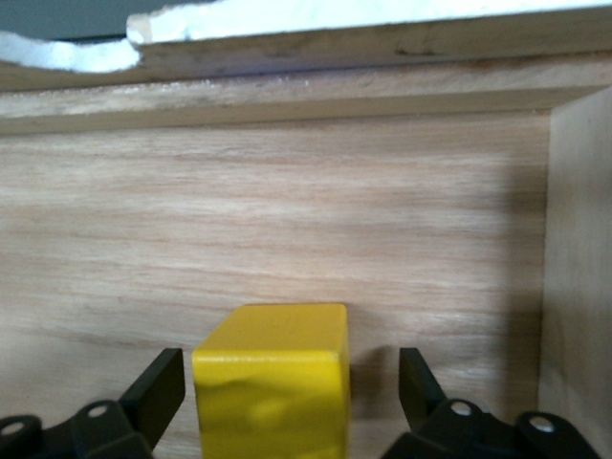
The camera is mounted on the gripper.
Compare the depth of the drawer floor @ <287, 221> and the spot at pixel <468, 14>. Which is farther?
the drawer floor @ <287, 221>
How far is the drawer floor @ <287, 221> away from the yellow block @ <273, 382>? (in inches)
Around 2.8 in.
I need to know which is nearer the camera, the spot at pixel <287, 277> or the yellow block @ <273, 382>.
The nearer one is the yellow block @ <273, 382>.
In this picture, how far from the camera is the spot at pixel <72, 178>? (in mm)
Its depth is about 174 mm.
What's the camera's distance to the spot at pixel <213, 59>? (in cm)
10.5 cm, roughly.
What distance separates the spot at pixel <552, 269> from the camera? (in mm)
Looks like 150 mm.
